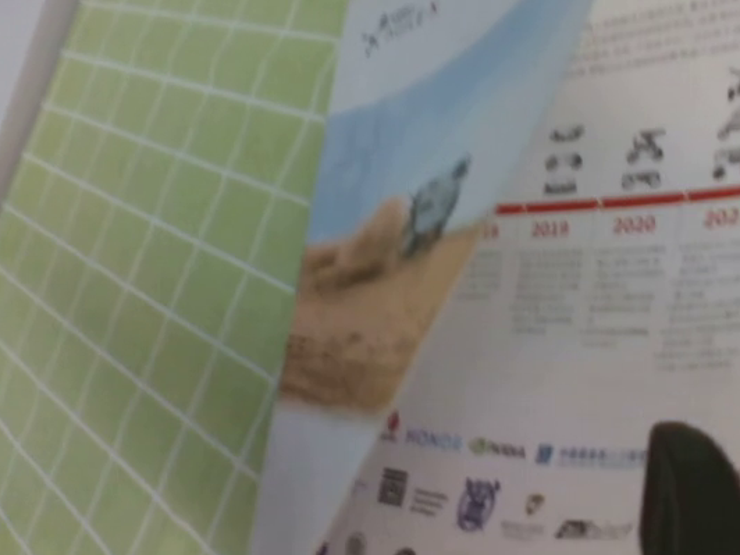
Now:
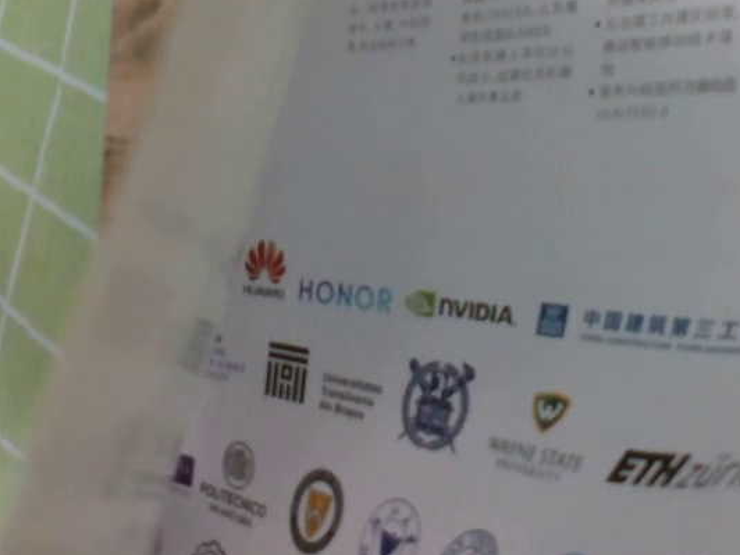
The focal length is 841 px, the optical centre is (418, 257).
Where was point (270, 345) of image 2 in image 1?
[384, 470]
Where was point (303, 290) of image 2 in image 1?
[409, 436]
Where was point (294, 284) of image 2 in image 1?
[403, 433]
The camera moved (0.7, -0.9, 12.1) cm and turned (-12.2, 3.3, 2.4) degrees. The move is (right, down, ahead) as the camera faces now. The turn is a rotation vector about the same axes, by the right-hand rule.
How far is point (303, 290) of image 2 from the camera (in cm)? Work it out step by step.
Same point in image 1: (409, 436)
Lens distortion: small
With the camera's turn undone = (409, 436) rotated by (12.2, -3.3, -2.4) degrees = (365, 256)
Parallax in x = 365 − 303 = 62 px
Pixels from centre = 365 − 418 = -53 px
Depth = (focal length × move right − pixels from centre × move ahead) / parallax = (841 × 0.7 − (-53) × 12.1) / 62 = (588.7 − (-641.3)) / 62 = 1230 / 62 = 19.8 cm
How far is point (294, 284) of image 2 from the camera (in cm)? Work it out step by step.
Same point in image 1: (403, 433)
Lens distortion: small
With the camera's turn undone = (403, 433) rotated by (12.2, -3.3, -2.4) degrees = (359, 253)
Parallax in x = 359 − 294 = 65 px
Pixels from centre = 359 − 418 = -59 px
Depth = (focal length × move right − pixels from centre × move ahead) / parallax = (841 × 0.7 − (-59) × 12.1) / 65 = (588.7 − (-713.9)) / 65 = 1302.6 / 65 = 20.0 cm
